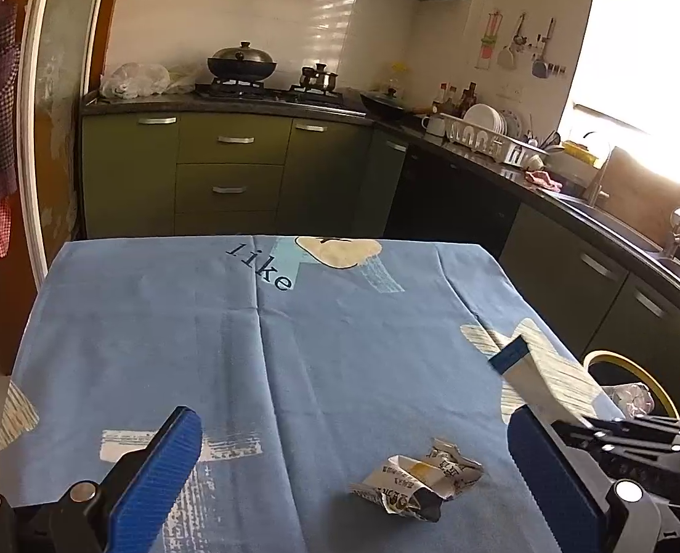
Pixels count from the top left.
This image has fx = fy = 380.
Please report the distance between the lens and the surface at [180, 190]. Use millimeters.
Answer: 1442
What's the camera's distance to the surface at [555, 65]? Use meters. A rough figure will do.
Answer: 1.34
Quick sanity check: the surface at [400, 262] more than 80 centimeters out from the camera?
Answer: No.
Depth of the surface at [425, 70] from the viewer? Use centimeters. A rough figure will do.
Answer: 194
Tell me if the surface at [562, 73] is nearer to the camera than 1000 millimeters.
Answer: No.
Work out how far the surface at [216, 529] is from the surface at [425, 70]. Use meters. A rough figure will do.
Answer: 2.29
